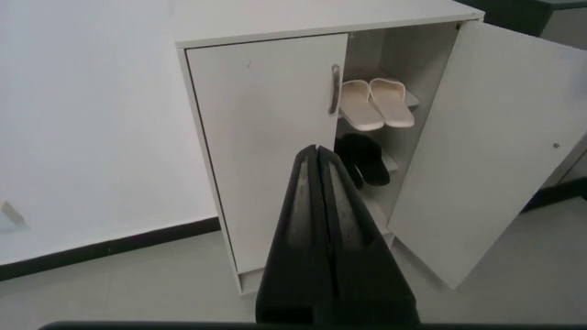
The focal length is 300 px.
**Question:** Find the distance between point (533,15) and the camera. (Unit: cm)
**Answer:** 59.1 centimeters.

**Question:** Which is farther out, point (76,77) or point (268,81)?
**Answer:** Point (76,77).

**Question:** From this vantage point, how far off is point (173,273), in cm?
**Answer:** 98.0 centimeters.

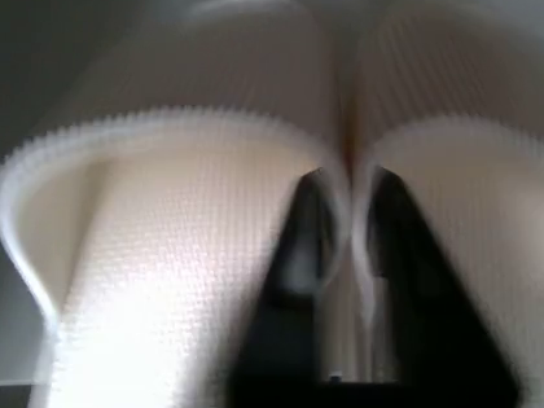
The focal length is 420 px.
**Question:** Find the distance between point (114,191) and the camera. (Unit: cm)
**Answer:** 21.0 centimeters.

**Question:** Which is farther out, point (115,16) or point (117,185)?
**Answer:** Point (115,16).

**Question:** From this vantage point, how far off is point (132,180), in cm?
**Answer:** 20.9 centimeters.

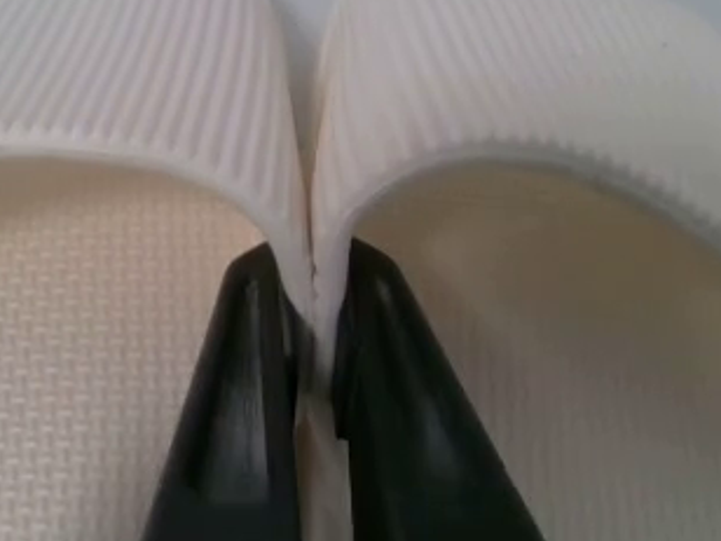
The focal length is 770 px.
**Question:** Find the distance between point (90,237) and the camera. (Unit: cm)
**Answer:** 20.6 centimeters.

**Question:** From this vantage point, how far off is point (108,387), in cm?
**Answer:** 19.3 centimeters.

